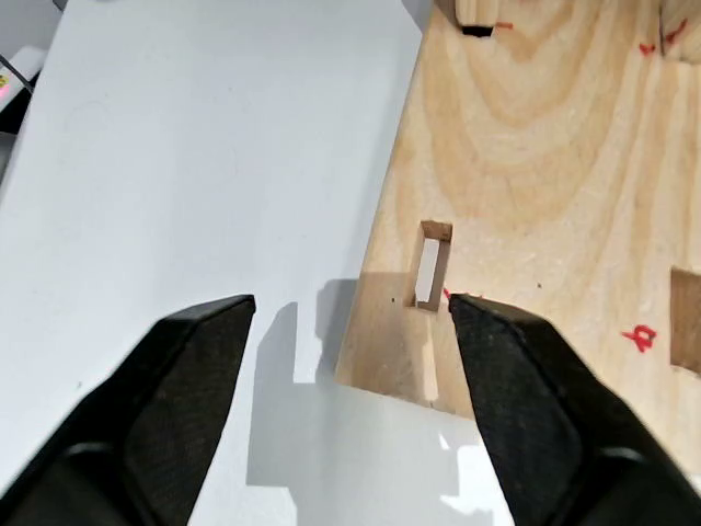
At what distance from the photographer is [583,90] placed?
0.465 feet

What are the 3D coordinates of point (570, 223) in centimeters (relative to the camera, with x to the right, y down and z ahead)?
(8.3, -2.2, 12.6)

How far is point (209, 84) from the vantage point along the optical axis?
0.629 feet

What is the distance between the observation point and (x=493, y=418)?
7.6 centimetres

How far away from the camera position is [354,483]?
0.415ft

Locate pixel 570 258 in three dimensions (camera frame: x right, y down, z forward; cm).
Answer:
(8.0, -0.9, 12.2)

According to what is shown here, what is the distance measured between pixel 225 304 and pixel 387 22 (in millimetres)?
191

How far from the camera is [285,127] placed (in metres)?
0.178

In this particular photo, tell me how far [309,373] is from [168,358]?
0.083 metres

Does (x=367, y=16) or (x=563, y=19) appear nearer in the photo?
(x=563, y=19)

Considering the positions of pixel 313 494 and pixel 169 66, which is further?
pixel 169 66

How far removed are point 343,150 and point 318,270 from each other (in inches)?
2.55

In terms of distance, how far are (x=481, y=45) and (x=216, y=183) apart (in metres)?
0.142

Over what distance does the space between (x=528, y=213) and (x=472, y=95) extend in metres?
0.059

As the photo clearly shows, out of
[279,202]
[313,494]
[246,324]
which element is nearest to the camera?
[246,324]

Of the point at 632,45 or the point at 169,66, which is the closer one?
the point at 632,45

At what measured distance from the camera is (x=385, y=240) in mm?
129

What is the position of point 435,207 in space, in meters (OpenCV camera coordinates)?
(0.034, -0.029, 0.131)

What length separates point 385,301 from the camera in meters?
0.123

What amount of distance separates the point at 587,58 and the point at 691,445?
15.7 cm

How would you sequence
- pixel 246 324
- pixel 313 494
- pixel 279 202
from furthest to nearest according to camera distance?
1. pixel 279 202
2. pixel 313 494
3. pixel 246 324

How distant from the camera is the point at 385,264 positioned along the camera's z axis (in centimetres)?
12.6

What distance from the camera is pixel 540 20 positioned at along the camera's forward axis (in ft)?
0.504
